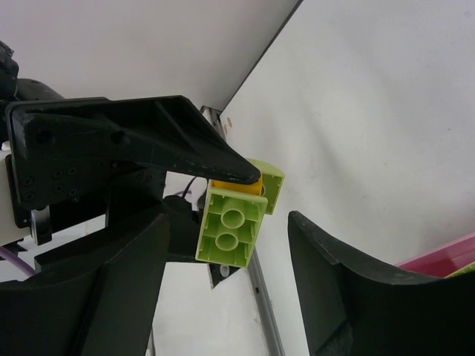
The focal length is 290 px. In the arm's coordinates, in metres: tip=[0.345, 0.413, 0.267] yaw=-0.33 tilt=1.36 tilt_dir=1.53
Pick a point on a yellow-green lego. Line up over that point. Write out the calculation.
Yellow-green lego: at (233, 215)
Where the gripper would land: (262, 223)
Offset right in the image ≈ -0.013 m
Offset up in the image ≈ 0.006 m
Image right, in the arm's axes = (cos(yaw), sin(yaw)) = (cos(-0.33), sin(-0.33)) = (0.946, -0.324)
Image up, in the arm's axes = (-sin(yaw), cos(yaw)) = (0.324, 0.946)
Move = offset right × image right + offset up × image up = -0.013 × (0.946, -0.324) + 0.006 × (0.324, 0.946) = (-0.010, 0.010) m
Target = tip + move = (0.345, 0.413) + (-0.010, 0.010) = (0.335, 0.423) m
Distance to move = √((-0.010)² + 0.010²) = 0.014 m
Lined up before the move (within 0.02 m)? 0.014 < 0.02, so yes
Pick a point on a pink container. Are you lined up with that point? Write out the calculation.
Pink container: at (446, 254)
Where the gripper would land: (262, 223)
Offset right in the image ≈ 0.028 m
Offset up in the image ≈ -0.011 m
Image right, in the arm's axes = (cos(yaw), sin(yaw)) = (cos(-0.33), sin(-0.33)) = (0.946, -0.324)
Image up, in the arm's axes = (-sin(yaw), cos(yaw)) = (0.324, 0.946)
Move = offset right × image right + offset up × image up = 0.028 × (0.946, -0.324) + (-0.011) × (0.324, 0.946) = (0.023, -0.019) m
Target = tip + move = (0.345, 0.413) + (0.023, -0.019) = (0.368, 0.394) m
Distance to move = √(0.023² + (-0.019)²) = 0.030 m
Lined up (within 0.02 m)? 0.030 ≥ 0.02, so no
